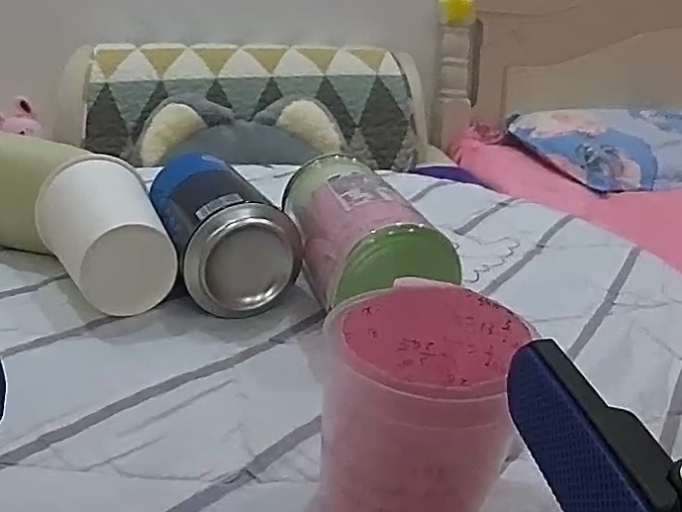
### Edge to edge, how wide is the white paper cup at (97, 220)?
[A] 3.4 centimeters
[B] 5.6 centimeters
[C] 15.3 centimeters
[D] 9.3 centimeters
B

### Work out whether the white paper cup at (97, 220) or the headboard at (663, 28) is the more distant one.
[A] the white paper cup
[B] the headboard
B

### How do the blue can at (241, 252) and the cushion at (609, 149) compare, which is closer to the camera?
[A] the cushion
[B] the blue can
B

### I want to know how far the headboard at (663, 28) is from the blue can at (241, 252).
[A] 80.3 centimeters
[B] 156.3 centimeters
B

